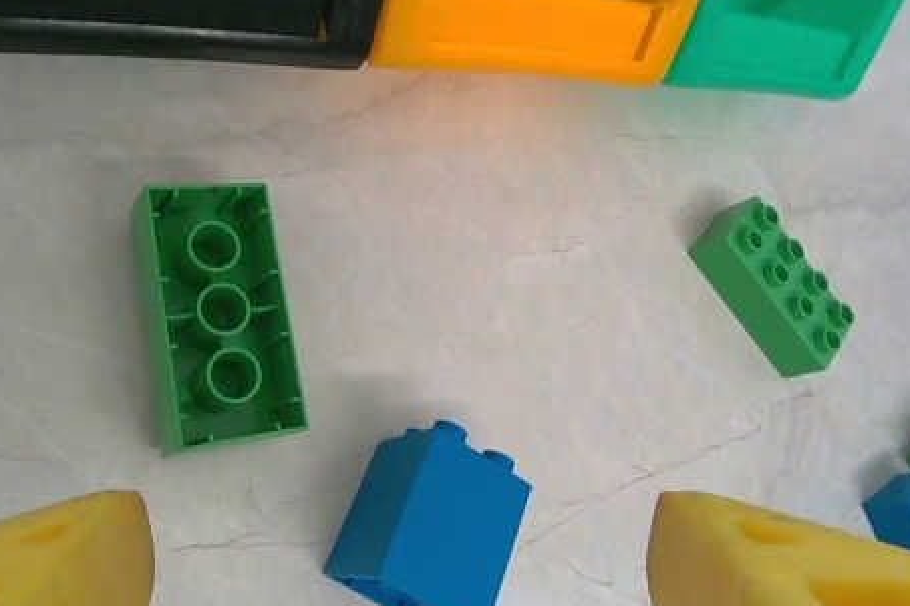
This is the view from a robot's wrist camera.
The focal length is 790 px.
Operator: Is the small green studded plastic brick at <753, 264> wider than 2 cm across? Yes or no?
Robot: Yes
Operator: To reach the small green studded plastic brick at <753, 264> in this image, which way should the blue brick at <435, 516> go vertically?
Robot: up
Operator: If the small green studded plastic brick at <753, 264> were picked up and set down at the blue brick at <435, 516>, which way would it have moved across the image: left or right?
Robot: left
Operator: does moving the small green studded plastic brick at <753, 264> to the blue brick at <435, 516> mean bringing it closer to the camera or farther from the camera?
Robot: closer
